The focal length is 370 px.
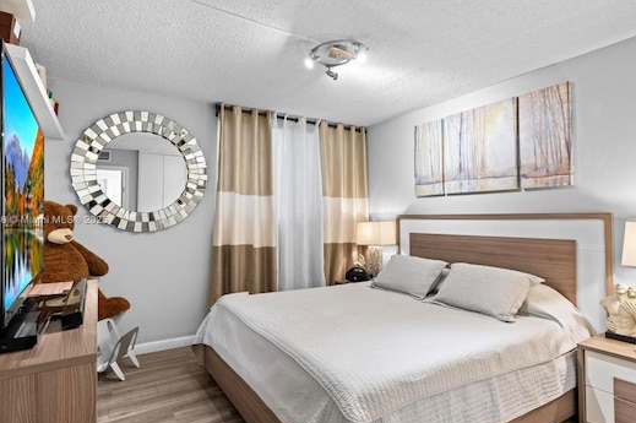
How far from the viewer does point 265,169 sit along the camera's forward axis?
13.5ft

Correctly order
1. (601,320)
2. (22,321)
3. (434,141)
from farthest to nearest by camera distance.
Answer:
(434,141), (601,320), (22,321)

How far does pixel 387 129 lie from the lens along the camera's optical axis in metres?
4.44

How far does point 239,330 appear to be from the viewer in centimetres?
241

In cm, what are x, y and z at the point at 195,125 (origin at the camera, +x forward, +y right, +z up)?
(386, -124, 87)

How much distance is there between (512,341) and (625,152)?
154 centimetres

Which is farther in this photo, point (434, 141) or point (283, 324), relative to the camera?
point (434, 141)

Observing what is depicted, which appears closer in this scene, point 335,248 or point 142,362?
point 142,362

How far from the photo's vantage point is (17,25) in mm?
1757

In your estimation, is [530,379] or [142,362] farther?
[142,362]

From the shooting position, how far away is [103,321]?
3103 mm

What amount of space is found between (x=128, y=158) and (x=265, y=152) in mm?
1323

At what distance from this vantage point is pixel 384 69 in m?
2.91

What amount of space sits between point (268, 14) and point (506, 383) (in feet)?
7.91

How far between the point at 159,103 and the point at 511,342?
11.8 ft

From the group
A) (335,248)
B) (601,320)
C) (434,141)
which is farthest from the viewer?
(335,248)

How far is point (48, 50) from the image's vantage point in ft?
9.03

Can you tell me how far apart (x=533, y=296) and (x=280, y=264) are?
261cm

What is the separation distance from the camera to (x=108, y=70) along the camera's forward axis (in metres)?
3.09

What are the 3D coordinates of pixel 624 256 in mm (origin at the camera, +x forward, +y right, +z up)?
(2045, 1822, -269)

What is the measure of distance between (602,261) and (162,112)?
155 inches

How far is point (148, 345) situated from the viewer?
3.60 metres

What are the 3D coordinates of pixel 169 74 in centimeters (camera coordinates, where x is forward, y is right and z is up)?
(313, -121, 112)
